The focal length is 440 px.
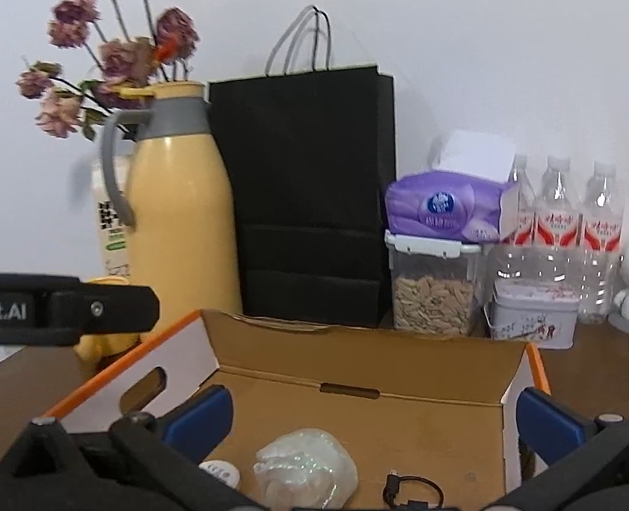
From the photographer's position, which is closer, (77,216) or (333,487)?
(333,487)

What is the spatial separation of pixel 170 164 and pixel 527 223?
44.0 cm

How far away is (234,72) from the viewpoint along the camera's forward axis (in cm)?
65.7

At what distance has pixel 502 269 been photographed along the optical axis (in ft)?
1.766

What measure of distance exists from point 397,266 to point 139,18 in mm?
673

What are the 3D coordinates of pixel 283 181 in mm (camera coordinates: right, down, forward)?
(-42, -95, 561)

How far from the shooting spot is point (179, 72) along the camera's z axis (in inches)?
21.60

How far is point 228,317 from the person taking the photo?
43.7 cm

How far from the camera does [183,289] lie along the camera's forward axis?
48.2 centimetres

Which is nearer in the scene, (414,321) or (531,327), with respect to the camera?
(531,327)

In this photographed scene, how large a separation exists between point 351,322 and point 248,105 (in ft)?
1.042

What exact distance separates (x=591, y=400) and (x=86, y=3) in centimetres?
74.7

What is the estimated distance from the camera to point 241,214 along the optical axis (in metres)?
0.595

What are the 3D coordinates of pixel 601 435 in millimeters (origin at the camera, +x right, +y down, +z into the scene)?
(58, 37, 70)

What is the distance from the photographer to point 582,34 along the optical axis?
1.521ft

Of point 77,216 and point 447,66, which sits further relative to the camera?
point 77,216

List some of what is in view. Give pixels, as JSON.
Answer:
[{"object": "white bottle cap", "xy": [220, 474]}, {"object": "small black cable", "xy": [414, 491]}, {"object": "crumpled clear plastic wad", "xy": [305, 468]}]

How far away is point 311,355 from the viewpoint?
41.5 cm
